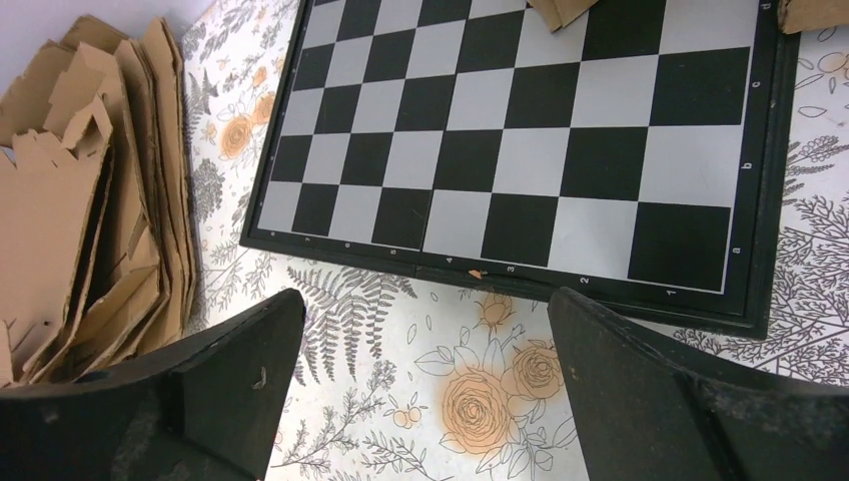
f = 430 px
How far away is the chessboard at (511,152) from the hand's fingertips? A rough figure will do. Reply in plain English. About 11 cm.
